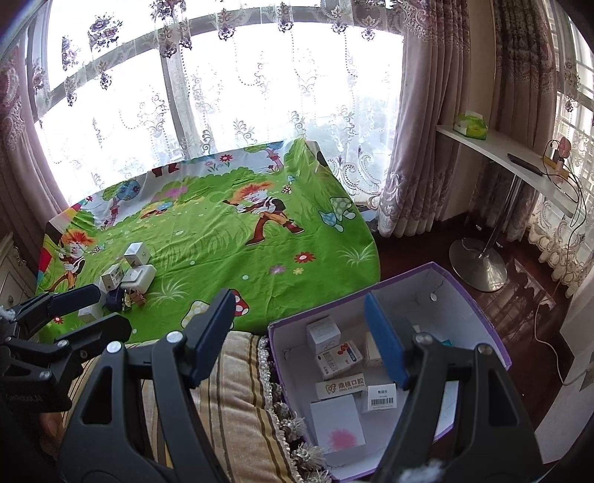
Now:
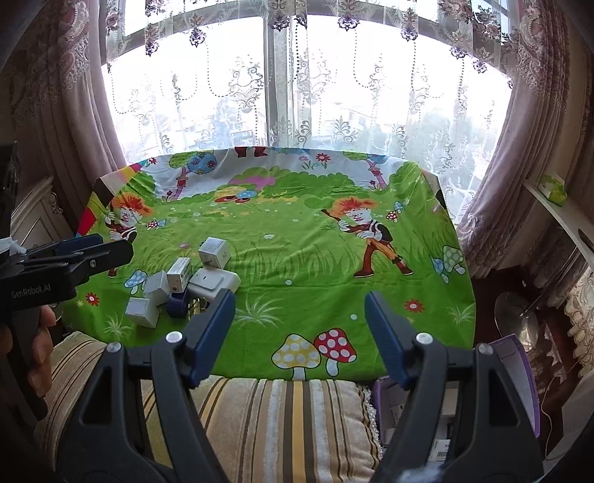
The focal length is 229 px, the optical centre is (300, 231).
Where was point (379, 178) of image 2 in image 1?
[277, 162]
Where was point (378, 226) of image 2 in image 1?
[272, 200]
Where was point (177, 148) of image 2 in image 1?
[107, 182]
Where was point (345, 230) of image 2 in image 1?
[241, 211]
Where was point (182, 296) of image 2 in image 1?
[115, 292]
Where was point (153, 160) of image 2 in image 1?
[90, 198]
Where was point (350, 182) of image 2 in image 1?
[250, 172]
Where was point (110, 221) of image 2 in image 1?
[62, 256]
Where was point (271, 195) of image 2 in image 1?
[183, 201]
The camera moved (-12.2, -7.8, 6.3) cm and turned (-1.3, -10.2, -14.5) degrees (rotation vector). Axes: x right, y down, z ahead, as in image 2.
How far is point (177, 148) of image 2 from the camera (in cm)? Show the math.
In image 1: (107, 182)
Lens distortion: too large to triangulate
Depth: about 71.2 cm
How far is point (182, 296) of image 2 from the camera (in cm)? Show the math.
In image 1: (115, 292)
Lens distortion: too large to triangulate
Depth: about 31.5 cm
